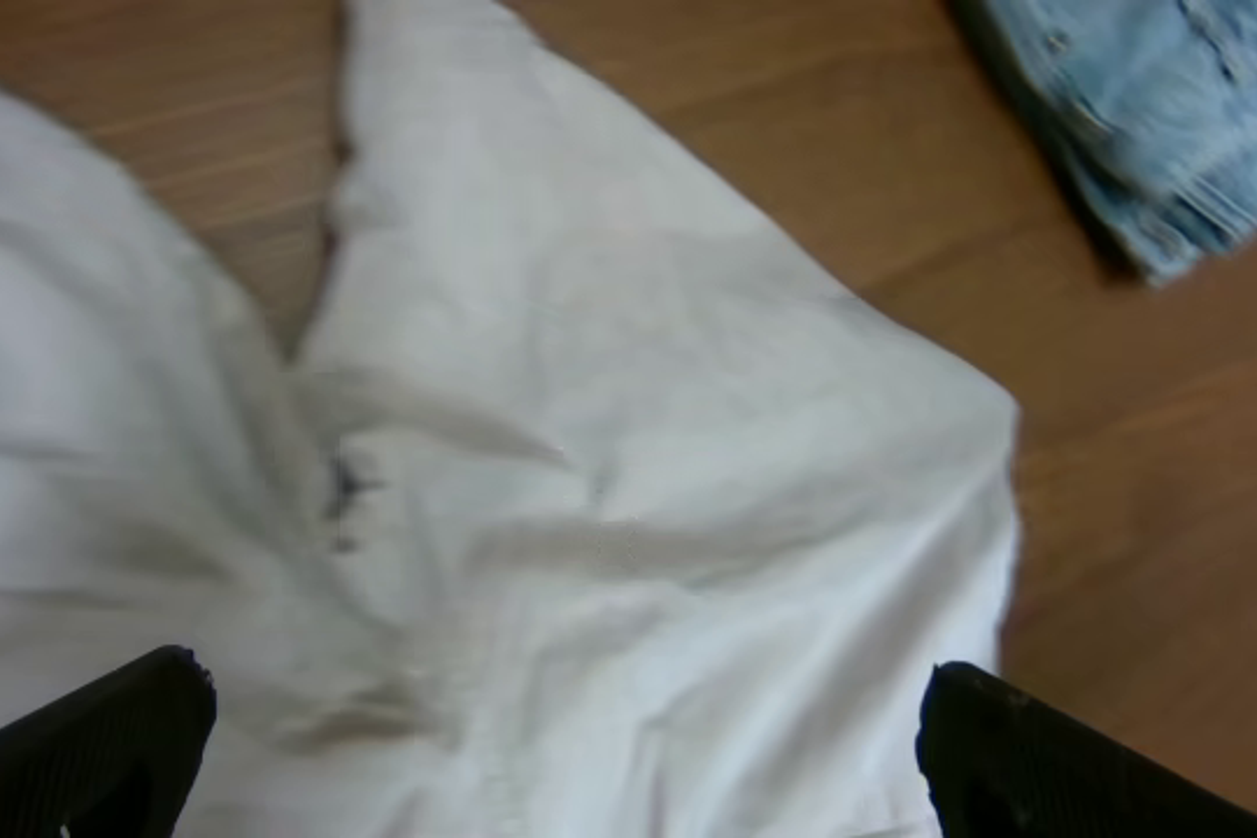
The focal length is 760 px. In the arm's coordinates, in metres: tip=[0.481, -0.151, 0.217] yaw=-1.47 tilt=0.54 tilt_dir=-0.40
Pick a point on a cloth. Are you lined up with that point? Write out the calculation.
Cloth: at (597, 636)
Where the gripper would land: (409, 509)
Offset right in the picture ≈ 0.082 m
Offset up in the picture ≈ -0.059 m
Picture right, in the arm's axes = (cos(yaw), sin(yaw)) = (cos(-1.47), sin(-1.47)) = (0.101, -0.995)
Picture up, in the arm's axes = (-sin(yaw), cos(yaw)) = (0.995, 0.101)
Move = offset right × picture right + offset up × picture up = 0.082 × (0.101, -0.995) + (-0.059) × (0.995, 0.101) = (-0.050, -0.088) m
Goal = tip + move = (0.481, -0.151) + (-0.050, -0.088) = (0.431, -0.239) m
Length of the move = √((-0.050)² + (-0.088)²) = 0.101 m
Lined up (within 0.02 m)? 0.101 ≥ 0.02, so no
